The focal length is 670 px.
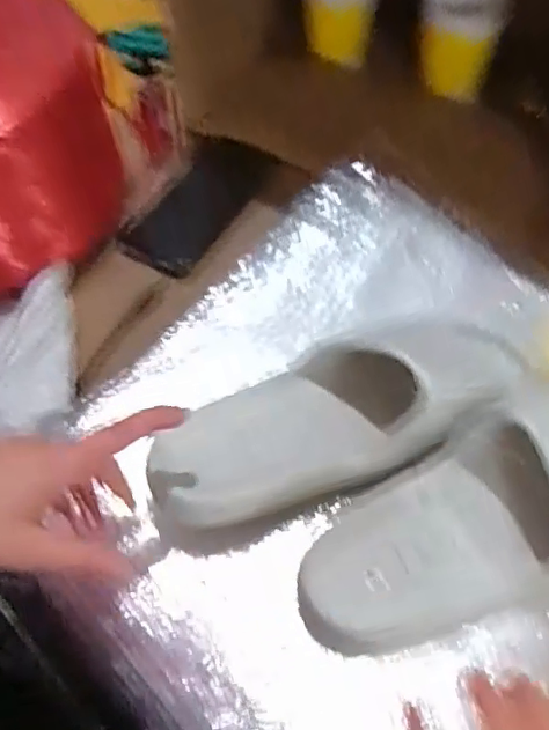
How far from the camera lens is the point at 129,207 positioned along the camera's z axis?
692mm

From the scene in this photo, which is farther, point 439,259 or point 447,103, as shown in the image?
point 447,103

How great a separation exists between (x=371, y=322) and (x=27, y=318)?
0.28 meters

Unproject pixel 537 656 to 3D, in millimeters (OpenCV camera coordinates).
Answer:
(166, 183, 396)

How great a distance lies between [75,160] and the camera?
2.052 ft

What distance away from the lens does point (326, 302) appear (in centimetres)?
57.1

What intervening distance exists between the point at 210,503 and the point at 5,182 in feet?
1.01

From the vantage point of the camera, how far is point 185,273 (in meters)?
0.64

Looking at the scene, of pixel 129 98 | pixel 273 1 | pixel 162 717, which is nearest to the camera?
pixel 162 717

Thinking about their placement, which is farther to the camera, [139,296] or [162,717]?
[139,296]

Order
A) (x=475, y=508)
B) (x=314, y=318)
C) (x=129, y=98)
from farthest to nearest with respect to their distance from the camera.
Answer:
(x=129, y=98) → (x=314, y=318) → (x=475, y=508)

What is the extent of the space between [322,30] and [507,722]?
71.0 cm

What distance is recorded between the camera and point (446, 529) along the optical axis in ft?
1.38

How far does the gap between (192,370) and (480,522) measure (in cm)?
24.1

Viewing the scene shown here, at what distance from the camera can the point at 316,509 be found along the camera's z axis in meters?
0.44

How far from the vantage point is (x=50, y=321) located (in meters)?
0.57

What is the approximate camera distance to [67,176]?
2.030 feet

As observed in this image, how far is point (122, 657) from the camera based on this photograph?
397mm

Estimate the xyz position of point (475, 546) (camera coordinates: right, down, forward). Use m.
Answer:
(0.128, 0.117, 0.416)

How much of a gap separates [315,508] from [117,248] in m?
0.34

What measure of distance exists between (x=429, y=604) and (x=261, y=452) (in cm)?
14.5

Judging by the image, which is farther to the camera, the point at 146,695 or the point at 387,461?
the point at 387,461

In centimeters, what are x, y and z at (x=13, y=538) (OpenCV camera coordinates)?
(-13.9, 9.3, 34.2)
